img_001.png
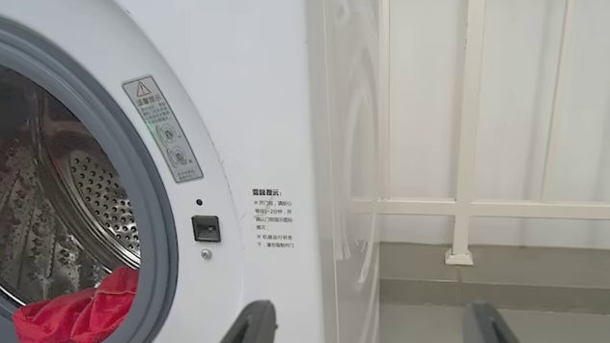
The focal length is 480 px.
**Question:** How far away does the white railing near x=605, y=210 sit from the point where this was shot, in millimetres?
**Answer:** Estimated at 1038 mm.

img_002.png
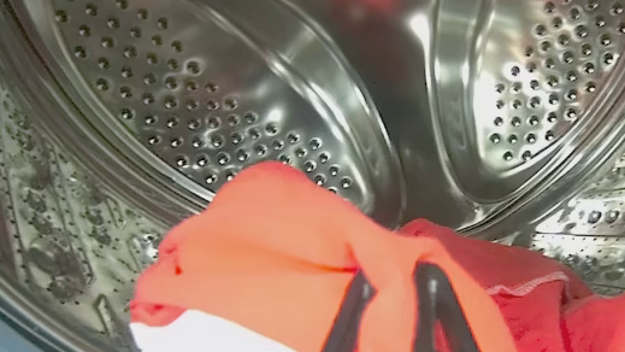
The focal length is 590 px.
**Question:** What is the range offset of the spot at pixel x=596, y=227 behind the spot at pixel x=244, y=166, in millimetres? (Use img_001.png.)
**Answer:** About 813 mm.

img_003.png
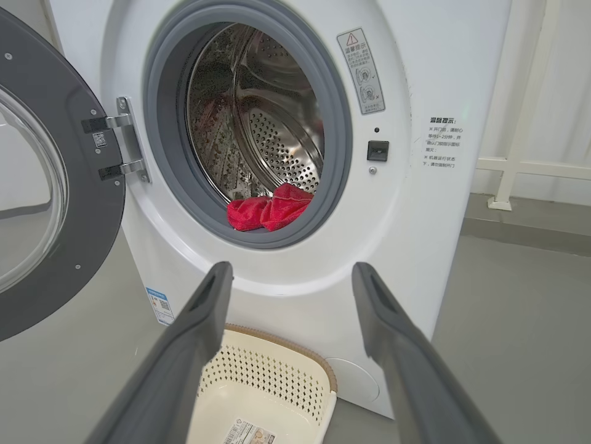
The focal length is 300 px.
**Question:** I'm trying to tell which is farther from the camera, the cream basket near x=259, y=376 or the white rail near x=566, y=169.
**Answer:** The white rail lies farther out.

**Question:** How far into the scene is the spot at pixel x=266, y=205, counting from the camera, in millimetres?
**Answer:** About 535 mm.

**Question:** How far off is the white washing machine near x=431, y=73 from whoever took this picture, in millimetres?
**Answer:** Roughly 265 mm from the viewpoint.

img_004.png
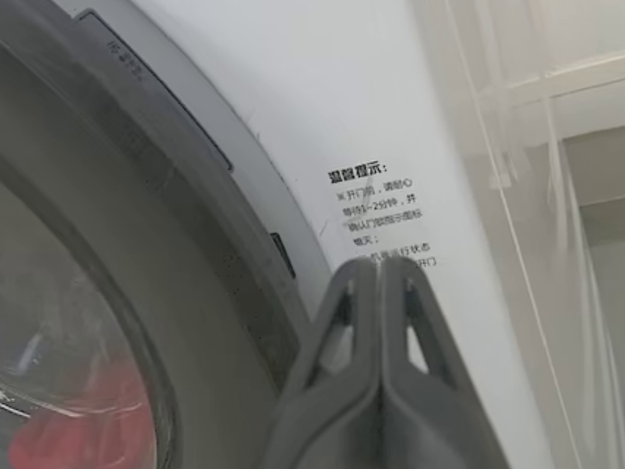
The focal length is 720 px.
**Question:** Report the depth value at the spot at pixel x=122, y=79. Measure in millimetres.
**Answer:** 208 mm, roughly.

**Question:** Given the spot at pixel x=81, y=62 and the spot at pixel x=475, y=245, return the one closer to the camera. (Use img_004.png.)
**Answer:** It's the spot at pixel x=81, y=62.

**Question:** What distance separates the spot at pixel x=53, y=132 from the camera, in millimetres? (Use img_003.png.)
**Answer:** Its depth is about 385 mm.

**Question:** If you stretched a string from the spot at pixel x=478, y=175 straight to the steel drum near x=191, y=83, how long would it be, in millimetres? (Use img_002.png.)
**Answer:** Somewhere around 233 mm.

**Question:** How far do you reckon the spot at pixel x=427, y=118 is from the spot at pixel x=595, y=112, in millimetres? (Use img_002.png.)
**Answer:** ~140 mm

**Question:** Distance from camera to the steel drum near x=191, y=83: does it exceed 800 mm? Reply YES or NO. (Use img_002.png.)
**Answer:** NO

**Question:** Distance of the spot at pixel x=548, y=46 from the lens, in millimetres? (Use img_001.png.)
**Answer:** About 1055 mm.

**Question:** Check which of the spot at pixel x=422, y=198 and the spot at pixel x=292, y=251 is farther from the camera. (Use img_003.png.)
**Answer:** I'd go with the spot at pixel x=292, y=251.

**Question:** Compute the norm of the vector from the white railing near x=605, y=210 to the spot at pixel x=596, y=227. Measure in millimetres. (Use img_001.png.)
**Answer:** It comes to 143 mm.

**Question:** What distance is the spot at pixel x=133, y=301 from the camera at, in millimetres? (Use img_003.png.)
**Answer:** The depth is 818 mm.

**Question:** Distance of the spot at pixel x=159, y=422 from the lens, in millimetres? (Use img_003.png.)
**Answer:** Around 51 mm.

